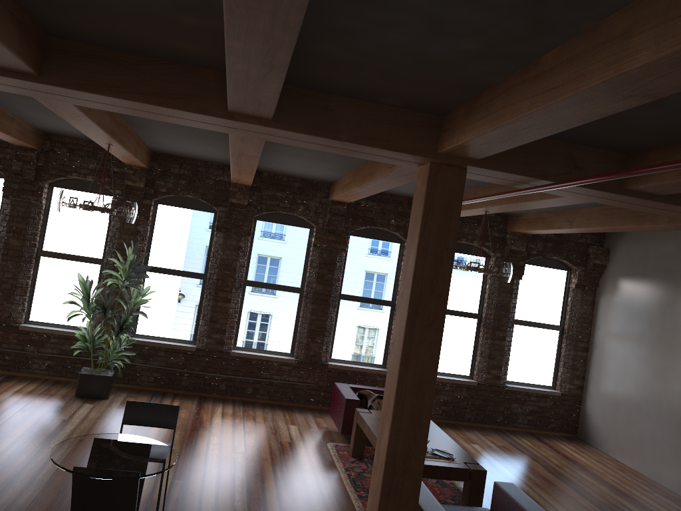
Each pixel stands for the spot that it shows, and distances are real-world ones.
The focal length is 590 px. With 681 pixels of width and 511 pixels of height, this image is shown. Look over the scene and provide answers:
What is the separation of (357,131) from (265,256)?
5.21m

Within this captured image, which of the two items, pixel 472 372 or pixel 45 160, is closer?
pixel 45 160

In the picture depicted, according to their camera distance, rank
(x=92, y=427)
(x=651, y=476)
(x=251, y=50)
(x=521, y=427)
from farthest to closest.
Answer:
(x=521, y=427)
(x=651, y=476)
(x=92, y=427)
(x=251, y=50)

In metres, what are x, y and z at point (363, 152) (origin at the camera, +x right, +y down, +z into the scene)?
(0.17, -0.56, 4.31)

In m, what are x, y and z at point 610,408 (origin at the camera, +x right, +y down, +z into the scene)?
(4.11, 2.73, 8.95)

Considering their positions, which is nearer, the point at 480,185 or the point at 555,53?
the point at 555,53

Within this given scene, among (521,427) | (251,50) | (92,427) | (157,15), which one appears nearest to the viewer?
(251,50)

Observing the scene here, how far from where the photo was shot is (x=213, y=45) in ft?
11.2

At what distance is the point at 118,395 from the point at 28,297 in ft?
6.40

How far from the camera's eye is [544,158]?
431 cm

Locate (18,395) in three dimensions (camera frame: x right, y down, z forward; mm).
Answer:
(-3977, 2068, 7287)

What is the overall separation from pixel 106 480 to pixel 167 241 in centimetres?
570

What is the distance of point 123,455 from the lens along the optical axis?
354 centimetres

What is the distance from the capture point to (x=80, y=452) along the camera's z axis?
11.4 ft

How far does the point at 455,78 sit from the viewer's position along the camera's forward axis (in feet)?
10.9

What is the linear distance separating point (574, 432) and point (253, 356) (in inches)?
212

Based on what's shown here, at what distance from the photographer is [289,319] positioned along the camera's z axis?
9.01 m

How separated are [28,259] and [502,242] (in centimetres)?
707

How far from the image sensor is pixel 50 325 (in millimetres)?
8395

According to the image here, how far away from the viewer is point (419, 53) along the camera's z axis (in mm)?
3028

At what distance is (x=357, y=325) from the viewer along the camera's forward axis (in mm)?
9199

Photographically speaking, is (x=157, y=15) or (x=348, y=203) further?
(x=348, y=203)

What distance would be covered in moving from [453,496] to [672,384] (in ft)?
12.2
